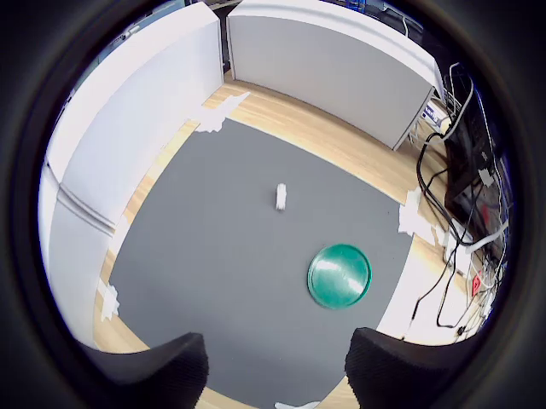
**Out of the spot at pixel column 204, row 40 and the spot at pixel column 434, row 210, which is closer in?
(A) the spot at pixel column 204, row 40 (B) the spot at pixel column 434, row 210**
(A) the spot at pixel column 204, row 40

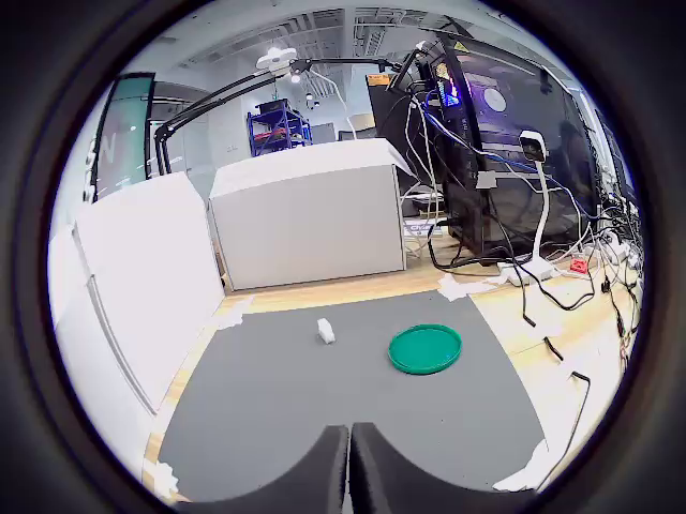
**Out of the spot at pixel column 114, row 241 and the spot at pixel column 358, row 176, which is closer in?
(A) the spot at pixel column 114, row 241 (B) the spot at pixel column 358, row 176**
(A) the spot at pixel column 114, row 241

